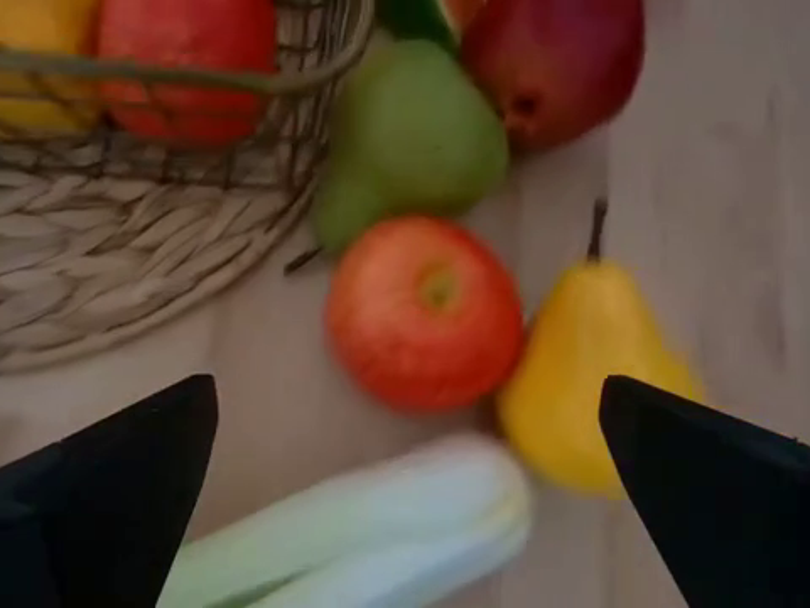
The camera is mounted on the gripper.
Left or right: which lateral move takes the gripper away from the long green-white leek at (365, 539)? right
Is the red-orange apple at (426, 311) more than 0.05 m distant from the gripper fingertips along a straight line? yes
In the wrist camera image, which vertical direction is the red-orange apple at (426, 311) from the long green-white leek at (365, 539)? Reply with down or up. up
